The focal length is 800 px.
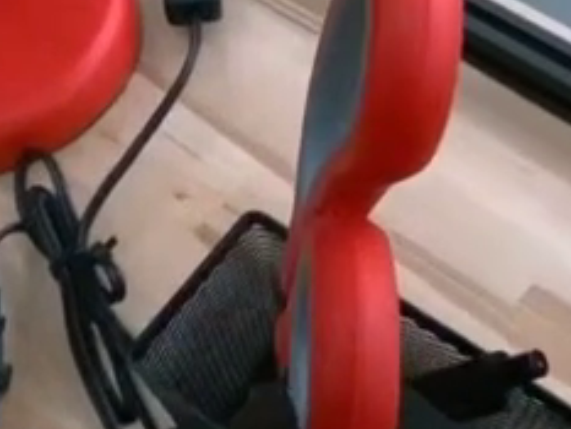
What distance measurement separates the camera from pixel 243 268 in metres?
0.21

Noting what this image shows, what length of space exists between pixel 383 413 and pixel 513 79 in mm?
298

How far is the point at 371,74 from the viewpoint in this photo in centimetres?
8.5

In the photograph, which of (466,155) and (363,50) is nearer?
(363,50)

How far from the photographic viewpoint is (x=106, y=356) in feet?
0.97

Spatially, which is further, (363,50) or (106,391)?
(106,391)

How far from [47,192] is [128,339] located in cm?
7.9

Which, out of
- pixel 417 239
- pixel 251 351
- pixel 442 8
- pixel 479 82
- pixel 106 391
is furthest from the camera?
pixel 479 82

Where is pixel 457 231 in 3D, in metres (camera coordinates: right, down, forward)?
(0.069, 0.008, 0.325)

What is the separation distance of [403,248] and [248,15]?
0.14 meters

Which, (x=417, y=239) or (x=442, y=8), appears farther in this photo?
(x=417, y=239)

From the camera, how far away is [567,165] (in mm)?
339

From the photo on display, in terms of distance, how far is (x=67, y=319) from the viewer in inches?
11.65

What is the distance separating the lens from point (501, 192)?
0.33 meters

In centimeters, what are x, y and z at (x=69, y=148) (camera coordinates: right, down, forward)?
(-9.7, -2.9, 35.6)

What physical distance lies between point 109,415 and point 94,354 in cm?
2.4

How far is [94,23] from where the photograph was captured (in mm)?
360

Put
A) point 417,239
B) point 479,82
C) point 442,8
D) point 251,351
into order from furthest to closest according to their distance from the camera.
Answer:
1. point 479,82
2. point 417,239
3. point 251,351
4. point 442,8

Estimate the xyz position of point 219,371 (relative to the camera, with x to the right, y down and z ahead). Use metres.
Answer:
(-0.018, 0.042, 0.209)

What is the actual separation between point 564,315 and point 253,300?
0.15m

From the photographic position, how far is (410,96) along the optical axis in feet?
0.28

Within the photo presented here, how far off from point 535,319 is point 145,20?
22.7 cm

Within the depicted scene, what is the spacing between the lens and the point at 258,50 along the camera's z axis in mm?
381
